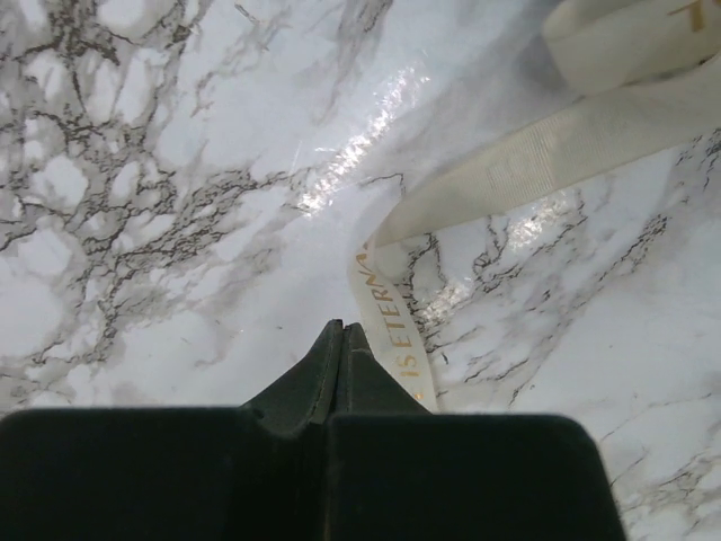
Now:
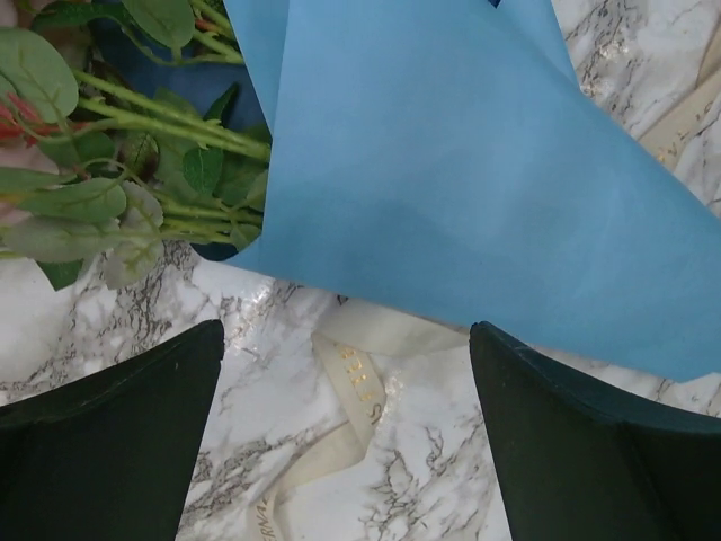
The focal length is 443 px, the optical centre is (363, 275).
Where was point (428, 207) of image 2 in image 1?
out of view
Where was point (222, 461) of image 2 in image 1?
[190, 191]
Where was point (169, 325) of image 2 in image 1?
out of view
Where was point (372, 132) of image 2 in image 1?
out of view
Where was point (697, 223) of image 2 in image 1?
out of view
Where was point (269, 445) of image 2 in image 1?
[254, 181]
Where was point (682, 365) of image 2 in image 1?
out of view
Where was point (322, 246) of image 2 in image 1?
out of view
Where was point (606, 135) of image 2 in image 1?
out of view
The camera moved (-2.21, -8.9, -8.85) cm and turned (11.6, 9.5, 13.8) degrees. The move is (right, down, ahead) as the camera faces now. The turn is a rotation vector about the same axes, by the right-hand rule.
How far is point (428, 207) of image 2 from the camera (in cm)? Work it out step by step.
Match in image 1: out of view, so can't triangulate
Depth by eye: about 16.9 cm
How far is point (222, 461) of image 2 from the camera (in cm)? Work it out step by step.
Match in image 1: (190, 191)
Lens distortion: small
Corrected for the turn = (190, 191) rotated by (-11.6, -9.5, -13.8) degrees = (95, 334)
Parallax in x = 95 - 222 = -127 px
Pixels from centre = 95 - 363 = -268 px
Depth = (focal length * move right - pixels from centre * move ahead) / parallax = (443 * (-2.21) - (-268) * (-8.85)) / (-127) = (-979.03 - 2371.8) / (-127) = -3350.83 / (-127) = 26.4 cm
